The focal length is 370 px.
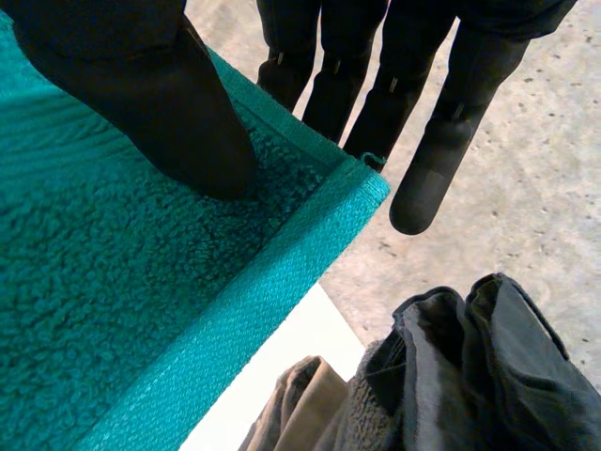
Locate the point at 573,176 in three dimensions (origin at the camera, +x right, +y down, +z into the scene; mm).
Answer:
(344, -58, 456)

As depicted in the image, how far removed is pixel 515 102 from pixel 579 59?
0.08 m

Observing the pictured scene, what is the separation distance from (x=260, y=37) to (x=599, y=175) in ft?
1.54

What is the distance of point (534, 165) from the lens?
0.46 m

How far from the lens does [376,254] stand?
51.1cm

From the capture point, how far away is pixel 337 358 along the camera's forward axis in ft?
1.30

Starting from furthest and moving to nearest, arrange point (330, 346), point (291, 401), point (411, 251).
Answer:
point (411, 251)
point (330, 346)
point (291, 401)

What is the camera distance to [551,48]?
445 millimetres

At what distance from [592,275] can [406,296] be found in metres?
0.23

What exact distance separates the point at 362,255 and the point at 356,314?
86mm

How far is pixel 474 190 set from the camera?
479 mm

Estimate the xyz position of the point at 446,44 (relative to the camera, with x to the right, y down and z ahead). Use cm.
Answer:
(18.9, -22.5, 46.5)

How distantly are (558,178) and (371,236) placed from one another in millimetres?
243

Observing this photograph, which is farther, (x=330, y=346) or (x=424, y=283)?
(x=424, y=283)

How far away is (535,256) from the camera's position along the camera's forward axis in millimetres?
474

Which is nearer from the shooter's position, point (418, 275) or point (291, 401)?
point (291, 401)

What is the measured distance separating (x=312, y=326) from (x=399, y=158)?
0.818ft

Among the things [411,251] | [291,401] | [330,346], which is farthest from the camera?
[411,251]

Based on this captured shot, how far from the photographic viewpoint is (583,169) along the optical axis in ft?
1.49

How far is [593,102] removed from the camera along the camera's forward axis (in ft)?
1.45

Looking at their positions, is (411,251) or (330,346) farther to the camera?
(411,251)

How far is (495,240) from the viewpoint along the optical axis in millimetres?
481

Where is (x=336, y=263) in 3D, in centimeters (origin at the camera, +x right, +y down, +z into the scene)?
(5.6, 5.8, 52.3)
